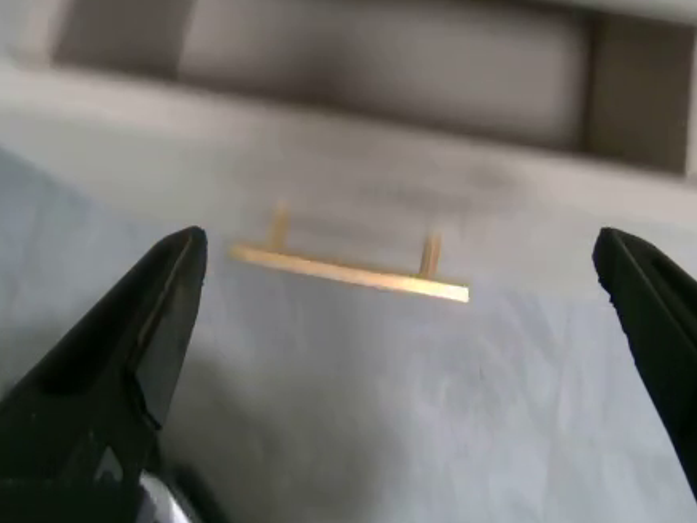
Pixel x=165, y=48 lies at roughly 37.9 cm from the camera.
The distance between the lens and pixel x=101, y=283 is 75.6 cm.
A string stretched from pixel x=165, y=48 to pixel x=101, y=283 would measure 47.5 cm.
Pixel x=77, y=34 is at a depth of 27.7 cm.
Pixel x=231, y=304 and pixel x=675, y=83 differ in depth, and the closer of them is pixel x=675, y=83.
Between pixel x=8, y=3 and pixel x=605, y=53, the one more in the foreground is pixel x=8, y=3.
